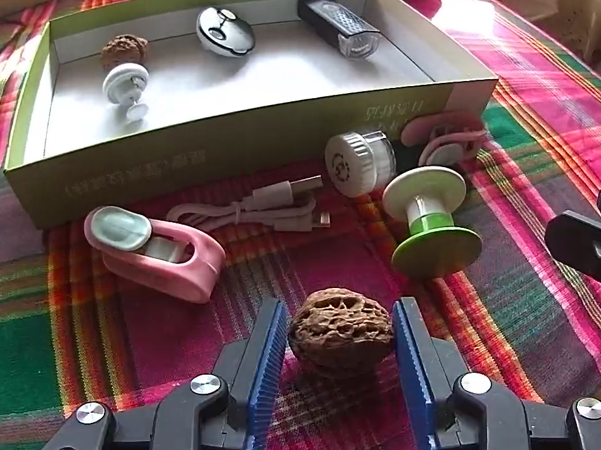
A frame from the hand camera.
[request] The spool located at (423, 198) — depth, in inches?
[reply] 5.7 inches
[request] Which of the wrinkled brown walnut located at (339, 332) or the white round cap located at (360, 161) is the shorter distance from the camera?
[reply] The wrinkled brown walnut
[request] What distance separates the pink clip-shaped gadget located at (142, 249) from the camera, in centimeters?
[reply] 11.5 centimeters
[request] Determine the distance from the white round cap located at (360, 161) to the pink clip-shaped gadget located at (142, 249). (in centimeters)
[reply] 8.5 centimeters
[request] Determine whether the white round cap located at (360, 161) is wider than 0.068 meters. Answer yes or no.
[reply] No
